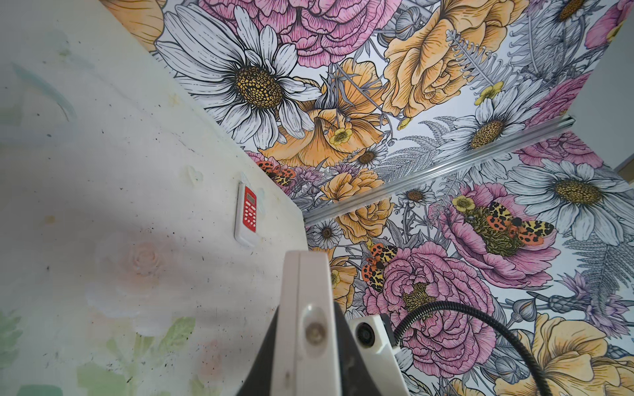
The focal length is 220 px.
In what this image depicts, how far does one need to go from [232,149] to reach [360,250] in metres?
0.568

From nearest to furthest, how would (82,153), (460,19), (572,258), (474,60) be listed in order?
(82,153) < (460,19) < (474,60) < (572,258)

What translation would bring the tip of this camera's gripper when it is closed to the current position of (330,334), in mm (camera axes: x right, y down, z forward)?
(7, -14, -34)

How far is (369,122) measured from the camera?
1.979ft

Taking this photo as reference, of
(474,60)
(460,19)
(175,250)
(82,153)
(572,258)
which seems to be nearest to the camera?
(82,153)

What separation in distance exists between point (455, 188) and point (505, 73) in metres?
0.361

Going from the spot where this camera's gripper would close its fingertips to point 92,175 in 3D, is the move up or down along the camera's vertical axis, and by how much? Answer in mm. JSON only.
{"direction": "up", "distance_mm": 66}

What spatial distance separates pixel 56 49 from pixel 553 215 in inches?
43.72

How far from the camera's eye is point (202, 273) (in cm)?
32.7

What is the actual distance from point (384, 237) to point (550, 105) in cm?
64.0

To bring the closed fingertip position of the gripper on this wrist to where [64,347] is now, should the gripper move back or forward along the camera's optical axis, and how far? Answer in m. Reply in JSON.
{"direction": "forward", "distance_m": 0.082}

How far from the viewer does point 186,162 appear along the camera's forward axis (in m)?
0.374

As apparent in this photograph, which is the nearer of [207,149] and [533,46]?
[207,149]

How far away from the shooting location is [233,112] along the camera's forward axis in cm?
50.1

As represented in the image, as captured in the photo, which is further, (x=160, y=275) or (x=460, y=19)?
(x=460, y=19)

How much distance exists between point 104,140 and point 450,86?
0.698 metres

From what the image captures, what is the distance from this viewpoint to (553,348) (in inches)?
21.90

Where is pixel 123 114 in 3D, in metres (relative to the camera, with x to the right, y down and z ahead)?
(-0.246, -0.095, 0.295)

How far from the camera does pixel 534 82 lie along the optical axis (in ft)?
1.988

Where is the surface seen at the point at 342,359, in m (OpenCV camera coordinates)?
(0.009, 0.043, 0.061)

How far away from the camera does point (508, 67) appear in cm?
55.3

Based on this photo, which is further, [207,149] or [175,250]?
[207,149]

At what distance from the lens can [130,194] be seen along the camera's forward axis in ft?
0.876

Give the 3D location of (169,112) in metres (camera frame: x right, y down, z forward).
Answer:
(-0.235, -0.123, 0.375)

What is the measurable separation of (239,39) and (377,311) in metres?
0.788

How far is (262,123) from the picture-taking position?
53.9cm

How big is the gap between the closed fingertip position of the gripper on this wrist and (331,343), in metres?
0.039
